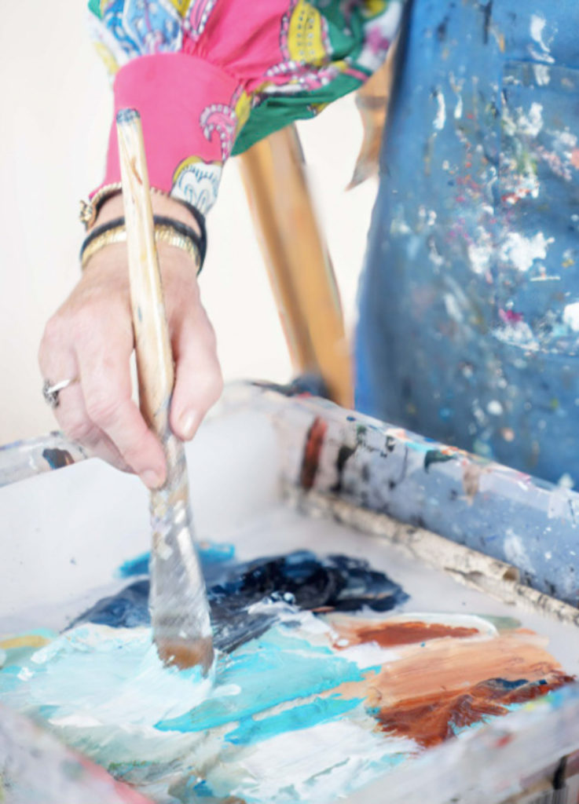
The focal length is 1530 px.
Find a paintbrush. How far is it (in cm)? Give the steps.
Position in the image: (157, 391)
Endpoints: (125, 109), (185, 664)
Size in the image = sqrt((185 - 125)^2 + (664 - 109)^2) = 558 px
Real size ≈ 28.2 cm
Depth = focal length * real size / size in the image = 1530 * 28.2 / 558 = 77.3 cm
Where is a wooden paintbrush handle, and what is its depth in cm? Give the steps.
Position in the image: (145, 278)
Endpoints: (126, 109), (163, 442)
Size in the image = sqrt((163 - 126)^2 + (442 - 109)^2) = 335 px
Real size ≈ 16.1 cm
Depth = focal length * real size / size in the image = 1530 * 16.1 / 335 = 73.5 cm
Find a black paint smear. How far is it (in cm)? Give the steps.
Position in the image: (265, 589)
Endpoints: (71, 625), (397, 583)
Size in the image = sqrt((397 - 71)^2 + (625 - 583)^2) = 329 px
Real size ≈ 18.5 cm
Depth = focal length * real size / size in the image = 1530 * 18.5 / 329 = 86.0 cm
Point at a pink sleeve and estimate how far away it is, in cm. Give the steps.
Position in the image: (178, 122)
Endpoints: (164, 53), (201, 210)
Size in the image = sqrt((201 - 164)^2 + (210 - 53)^2) = 161 px
Real size ≈ 9.3 cm
Depth = focal length * real size / size in the image = 1530 * 9.3 / 161 = 88.4 cm
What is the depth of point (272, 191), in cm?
102.8
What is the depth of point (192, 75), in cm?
89.2
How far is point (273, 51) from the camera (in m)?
0.927
